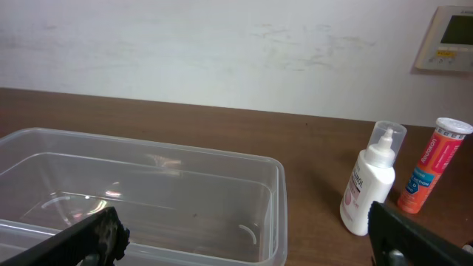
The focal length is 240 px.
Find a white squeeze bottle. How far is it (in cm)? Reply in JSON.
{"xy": [372, 178], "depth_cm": 26.1}
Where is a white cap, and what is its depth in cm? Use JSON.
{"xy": [454, 125], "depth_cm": 27.7}
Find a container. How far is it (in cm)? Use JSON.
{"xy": [196, 198], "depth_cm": 30.5}
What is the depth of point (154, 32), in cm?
57.1
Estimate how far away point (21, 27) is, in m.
0.611
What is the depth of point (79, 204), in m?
0.323
